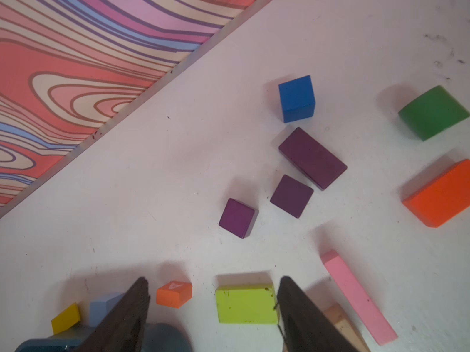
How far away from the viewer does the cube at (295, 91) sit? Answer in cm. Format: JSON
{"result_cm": 20.0}
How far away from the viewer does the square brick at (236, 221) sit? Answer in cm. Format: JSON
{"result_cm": 20.4}
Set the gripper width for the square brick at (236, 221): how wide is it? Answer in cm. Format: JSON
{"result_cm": 3.3}
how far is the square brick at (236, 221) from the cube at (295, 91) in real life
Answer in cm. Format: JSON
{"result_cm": 13.8}
